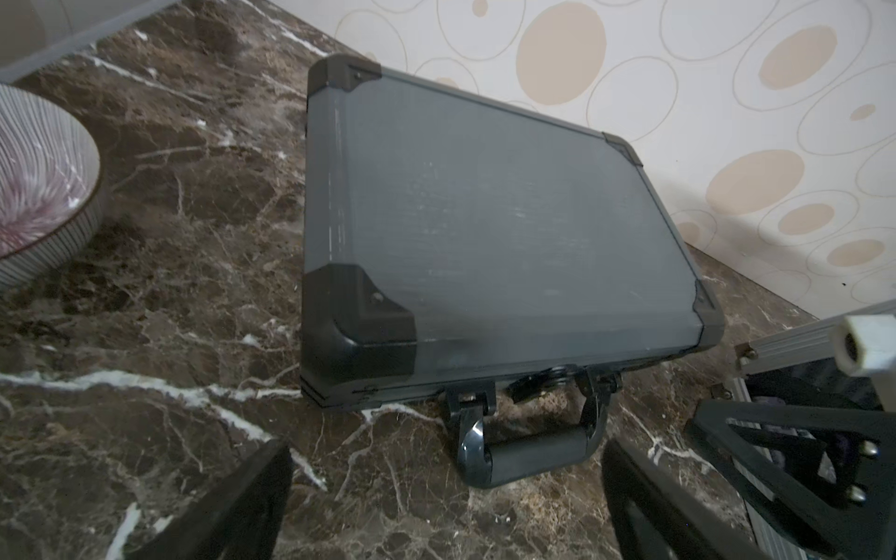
Query: Are my finger tips less than 6 centimetres off from the handle located at (533,456)?
[A] Yes
[B] No
Result: B
